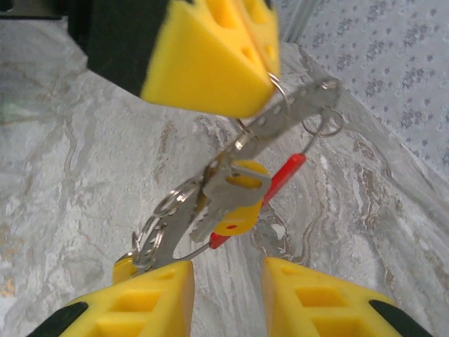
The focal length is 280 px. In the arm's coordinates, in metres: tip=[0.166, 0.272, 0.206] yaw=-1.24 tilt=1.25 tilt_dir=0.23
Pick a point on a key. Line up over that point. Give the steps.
Key: at (228, 193)
Spot straight below the gripper: below the image
Error right in the image ≈ -0.001 m
Error up in the image ≈ 0.031 m
Image right, in the arm's axes = (cos(yaw), sin(yaw)) = (cos(-1.24), sin(-1.24)) = (0.325, -0.946)
Image up, in the arm's axes = (-sin(yaw), cos(yaw)) = (0.946, 0.325)
Move = error right × image right + error up × image up = -0.001 × (0.325, -0.946) + 0.031 × (0.946, 0.325) = (0.029, 0.011) m
Target = tip + move = (0.166, 0.272) + (0.029, 0.011) = (0.195, 0.283) m
Length of the move = √(0.029² + 0.011²) = 0.031 m
Lined up before moving (within 0.02 m)? 0.031 ≥ 0.02, so no
